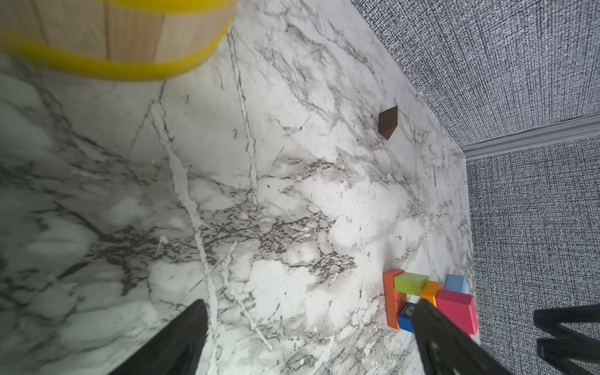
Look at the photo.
**Question:** If a hook dragged the pink cube at 455,303 horizontally until it lined up with the picture's centre, would it move left or right?
[A] right
[B] left
**Answer:** B

**Question:** If the orange block at 394,297 were pushed directly toward the centre of the photo, which way would it move in the image, right or left?
[A] right
[B] left
**Answer:** B

**Question:** Would it be wrong to say the gripper is to the left of the pink cube at 455,303 in the wrist camera image?
[A] yes
[B] no
**Answer:** B

